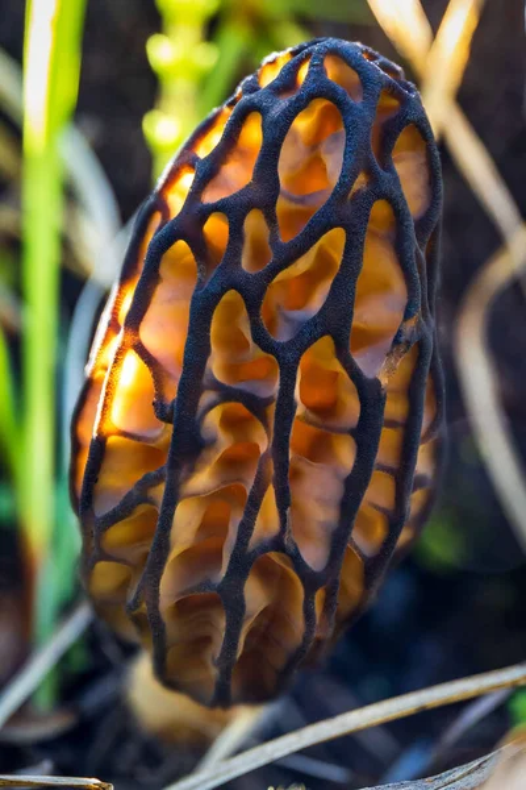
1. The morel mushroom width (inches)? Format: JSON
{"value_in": 1.1}
